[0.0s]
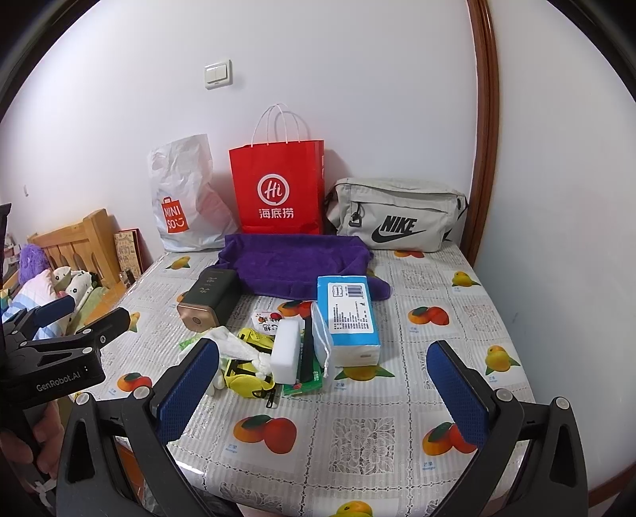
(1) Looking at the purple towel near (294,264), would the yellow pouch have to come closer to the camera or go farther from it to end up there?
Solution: farther
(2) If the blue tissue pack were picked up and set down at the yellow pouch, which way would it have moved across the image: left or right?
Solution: left
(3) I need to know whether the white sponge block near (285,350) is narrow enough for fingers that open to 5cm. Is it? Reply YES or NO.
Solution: YES
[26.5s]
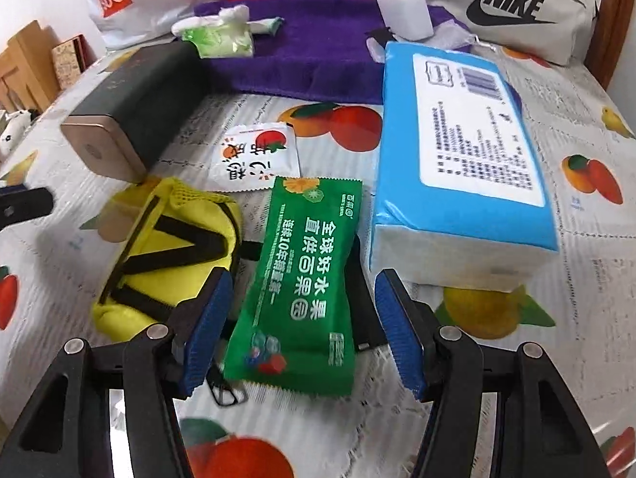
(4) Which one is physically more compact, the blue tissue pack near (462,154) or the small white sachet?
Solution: small white sachet
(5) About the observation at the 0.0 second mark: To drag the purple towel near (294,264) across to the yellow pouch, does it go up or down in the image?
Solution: down
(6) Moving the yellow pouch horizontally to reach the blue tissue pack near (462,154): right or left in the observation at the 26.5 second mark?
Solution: right
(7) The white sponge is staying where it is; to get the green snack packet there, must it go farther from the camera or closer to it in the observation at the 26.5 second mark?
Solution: farther
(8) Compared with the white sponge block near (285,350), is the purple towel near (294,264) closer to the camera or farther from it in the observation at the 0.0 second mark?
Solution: farther
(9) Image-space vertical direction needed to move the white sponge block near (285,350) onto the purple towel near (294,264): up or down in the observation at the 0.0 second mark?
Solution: up
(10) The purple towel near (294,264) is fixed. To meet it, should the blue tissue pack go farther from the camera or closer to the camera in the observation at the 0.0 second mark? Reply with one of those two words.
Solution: farther
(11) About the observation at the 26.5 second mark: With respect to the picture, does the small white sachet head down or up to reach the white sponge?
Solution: up
